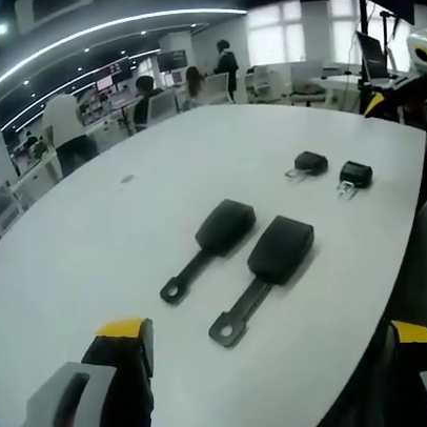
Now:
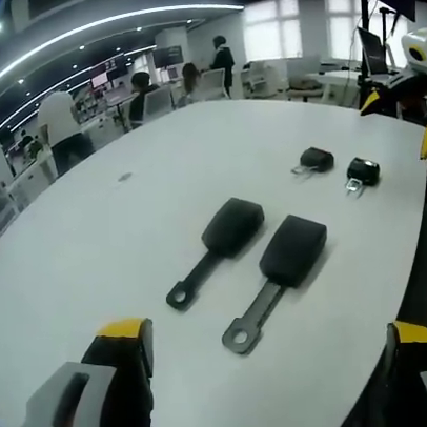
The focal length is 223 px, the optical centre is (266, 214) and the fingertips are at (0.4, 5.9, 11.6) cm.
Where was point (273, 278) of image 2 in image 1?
[261, 275]
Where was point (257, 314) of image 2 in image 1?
[243, 309]
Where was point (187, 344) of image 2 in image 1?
[177, 336]
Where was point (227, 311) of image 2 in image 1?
[216, 306]
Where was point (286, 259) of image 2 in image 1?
[273, 258]
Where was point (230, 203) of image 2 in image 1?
[224, 204]
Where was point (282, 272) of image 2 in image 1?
[269, 270]
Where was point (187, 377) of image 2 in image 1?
[176, 368]
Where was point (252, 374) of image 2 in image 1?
[238, 368]
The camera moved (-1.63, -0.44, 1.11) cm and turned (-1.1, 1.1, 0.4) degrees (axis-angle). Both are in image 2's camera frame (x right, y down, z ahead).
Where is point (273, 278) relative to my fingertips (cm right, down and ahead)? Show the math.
Same point in image 1: (261, 275)
Lens distortion: small
With the camera's turn undone = (261, 275) rotated by (1.1, -1.1, -0.4) degrees = (257, 271)
Parallax in x = 257 - 273 = -16 px
Pixels from centre = 257 - 266 = -9 px
Depth = (focal length * move right - pixels from centre * move ahead) / parallax = (223 * (-1.63) - (-9) * 1.11) / (-16) = (-363.49 - (-9.99)) / (-16) = -353.5 / (-16) = 22.1 cm
Right of the camera: about 0.7 cm
Down from the camera: about 6.5 cm
Offset = (right, down, depth) - fingertips = (0.7, 6.5, 22.1) - (0.4, 5.9, 11.6) = (0.3, 0.6, 10.5) cm
Would the fingertips close on that exact spot? no
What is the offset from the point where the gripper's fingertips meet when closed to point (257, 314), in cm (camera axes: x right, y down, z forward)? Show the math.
Same point in image 1: (243, 309)
Lens distortion: small
With the camera's turn undone = (243, 309) rotated by (1.1, -1.1, -0.4) degrees = (240, 304)
Parallax in x = 240 - 257 = -17 px
Pixels from centre = 240 - 266 = -26 px
Depth = (focal length * move right - pixels from centre * move ahead) / parallax = (223 * (-1.63) - (-26) * 1.11) / (-17) = (-363.49 - (-28.86)) / (-17) = -334.63 / (-17) = 19.7 cm
Right of the camera: about -0.9 cm
Down from the camera: about 9.5 cm
Offset = (right, down, depth) - fingertips = (-0.9, 9.5, 19.7) - (0.4, 5.9, 11.6) = (-1.3, 3.6, 8.1) cm
Would the fingertips close on that exact spot? no
